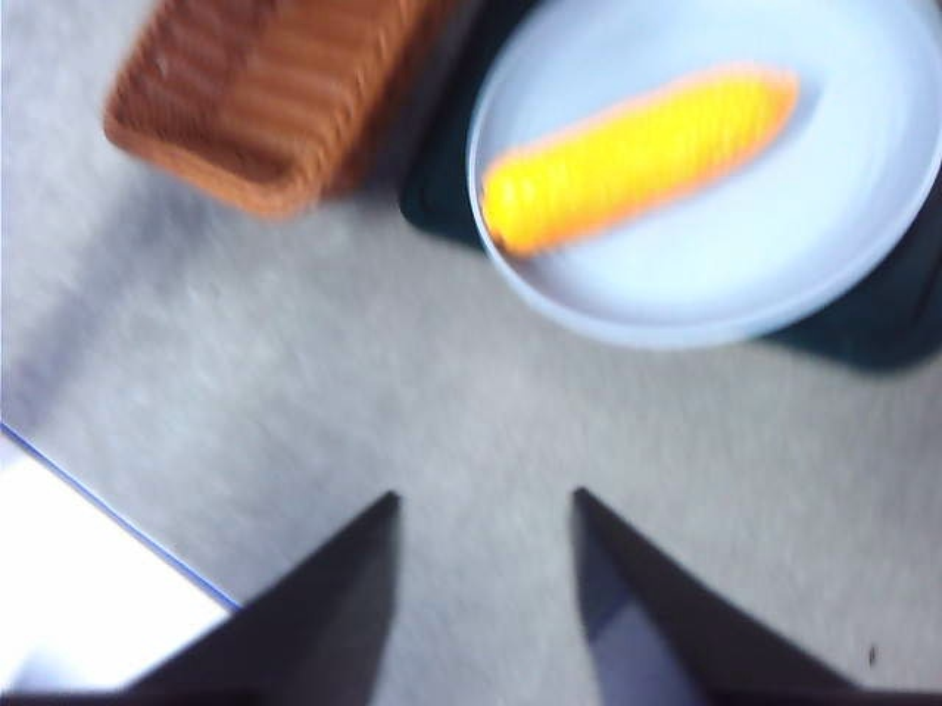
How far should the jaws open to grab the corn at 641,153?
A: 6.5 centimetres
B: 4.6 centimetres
B

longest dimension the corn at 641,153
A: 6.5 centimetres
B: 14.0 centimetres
B

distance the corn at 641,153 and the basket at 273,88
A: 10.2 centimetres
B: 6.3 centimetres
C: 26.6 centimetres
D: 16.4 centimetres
C

